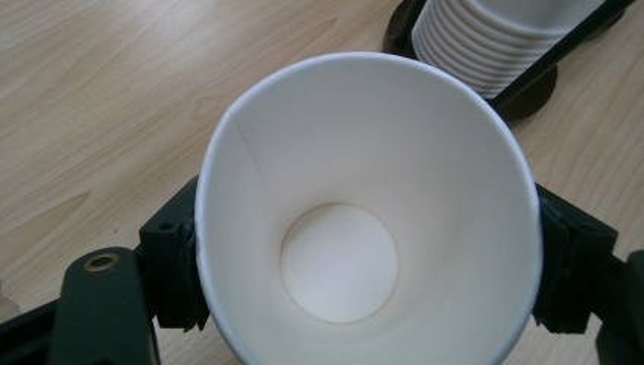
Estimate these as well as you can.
At what distance from the camera does the point at (x=470, y=35) appear?
=> ~0.155 metres.
Give me the range from the camera to the point at (x=32, y=294).
=> ~0.144 metres.
Report the depth value at the point at (x=102, y=81).
=> ~0.184 metres.
How far is the point at (x=129, y=224) from me, looking through this camera?
=> ~0.158 metres.
Work out how far the point at (x=31, y=242) is from the camera's viewpoint.
=> ~0.151 metres.
How far apart are the point at (x=32, y=294) and the point at (x=470, y=35) in real space, point to point?
=> ~0.230 metres.
